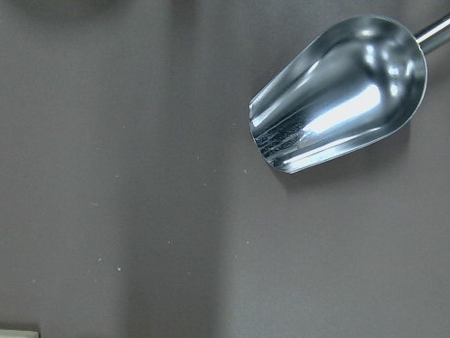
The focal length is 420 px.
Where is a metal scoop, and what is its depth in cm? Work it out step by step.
Pixel: (342, 90)
Edges: (344, 21), (414, 114)
Size in the image = √((414 − 344)² + (114 − 21)²) = 116 px
Real size ≈ 9.4 cm
Distance from the camera = focal length × real size / size in the image = 420 × 9.4 / 116 = 34.0 cm
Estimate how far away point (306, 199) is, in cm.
37.4
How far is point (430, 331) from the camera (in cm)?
37.3
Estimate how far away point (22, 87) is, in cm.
38.1
